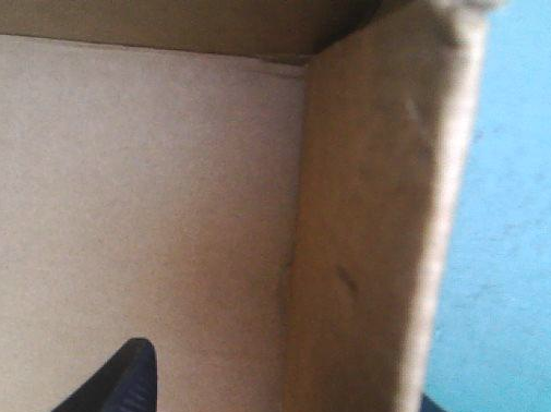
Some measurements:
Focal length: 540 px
The in-plane displacement between the gripper axis and the box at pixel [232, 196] amounts to 0.004 m to the left and 0.026 m up.
The axial distance from the jaws to the box is 0.056 m.
